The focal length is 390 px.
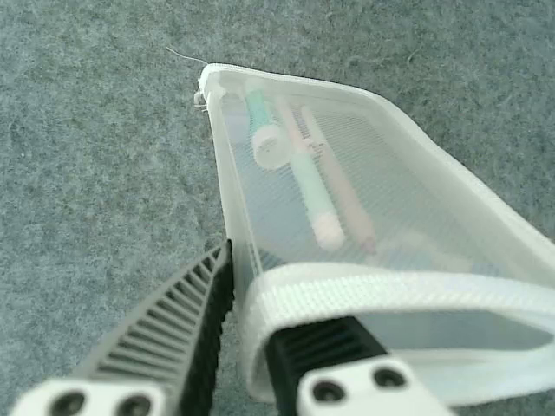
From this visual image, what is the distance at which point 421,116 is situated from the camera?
272mm

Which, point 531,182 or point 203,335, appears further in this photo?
point 531,182

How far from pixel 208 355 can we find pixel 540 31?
31.7 centimetres

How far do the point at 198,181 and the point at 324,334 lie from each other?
0.187 m

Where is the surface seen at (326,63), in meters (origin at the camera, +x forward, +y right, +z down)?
(0.261, 0.033, -0.099)

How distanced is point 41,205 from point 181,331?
20.4cm

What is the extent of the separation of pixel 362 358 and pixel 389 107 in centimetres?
21.6

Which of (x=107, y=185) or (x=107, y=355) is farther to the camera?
(x=107, y=185)

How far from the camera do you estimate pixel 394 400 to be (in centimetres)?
6.9

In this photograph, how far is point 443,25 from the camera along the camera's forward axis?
26.7 centimetres

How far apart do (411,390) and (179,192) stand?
0.695 ft

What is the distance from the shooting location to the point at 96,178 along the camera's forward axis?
0.821ft

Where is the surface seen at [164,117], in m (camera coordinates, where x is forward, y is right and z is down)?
(0.252, -0.072, -0.061)

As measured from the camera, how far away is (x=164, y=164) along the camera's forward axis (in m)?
0.255

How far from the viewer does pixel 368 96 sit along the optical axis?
25.8cm

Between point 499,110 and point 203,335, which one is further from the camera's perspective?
point 499,110

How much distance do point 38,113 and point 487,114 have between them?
298 millimetres

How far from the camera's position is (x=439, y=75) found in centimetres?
27.1

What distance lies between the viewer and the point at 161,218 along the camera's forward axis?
0.848ft

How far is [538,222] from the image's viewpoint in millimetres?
292

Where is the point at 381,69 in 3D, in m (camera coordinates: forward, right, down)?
(0.265, 0.071, -0.096)
